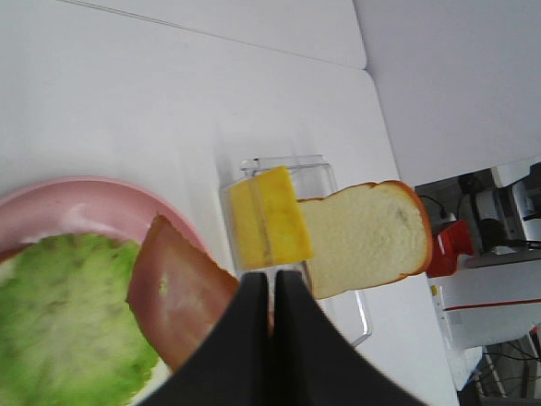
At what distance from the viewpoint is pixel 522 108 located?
0.625 meters

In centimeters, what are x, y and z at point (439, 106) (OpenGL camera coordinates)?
(25.7, 14.7, -69.2)

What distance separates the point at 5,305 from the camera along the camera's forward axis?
0.254 metres

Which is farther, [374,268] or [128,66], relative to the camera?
[374,268]

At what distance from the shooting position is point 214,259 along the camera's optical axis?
412mm

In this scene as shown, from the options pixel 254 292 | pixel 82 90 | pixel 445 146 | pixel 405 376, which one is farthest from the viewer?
pixel 445 146

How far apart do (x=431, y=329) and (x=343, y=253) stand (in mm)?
328

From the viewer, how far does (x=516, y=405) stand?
2.661 metres

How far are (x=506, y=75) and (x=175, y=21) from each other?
0.461 meters

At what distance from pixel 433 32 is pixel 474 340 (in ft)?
5.404

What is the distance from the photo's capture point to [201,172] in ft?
1.379

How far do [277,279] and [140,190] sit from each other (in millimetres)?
237

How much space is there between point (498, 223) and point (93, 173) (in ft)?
11.805

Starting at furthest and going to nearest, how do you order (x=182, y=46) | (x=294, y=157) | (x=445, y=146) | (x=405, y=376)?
(x=445, y=146), (x=405, y=376), (x=294, y=157), (x=182, y=46)

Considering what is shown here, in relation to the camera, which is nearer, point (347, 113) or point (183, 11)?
point (183, 11)

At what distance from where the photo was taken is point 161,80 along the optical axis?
40.6 cm

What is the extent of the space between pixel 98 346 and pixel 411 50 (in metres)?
0.627

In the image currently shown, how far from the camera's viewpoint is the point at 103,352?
0.288 meters

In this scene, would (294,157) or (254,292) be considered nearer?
(254,292)

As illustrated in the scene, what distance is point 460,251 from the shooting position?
2.368 metres

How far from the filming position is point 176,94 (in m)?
0.417

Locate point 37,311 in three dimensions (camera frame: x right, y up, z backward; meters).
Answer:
(-0.133, -0.062, -0.264)

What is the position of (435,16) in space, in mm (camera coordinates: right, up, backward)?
(247, 281, -680)
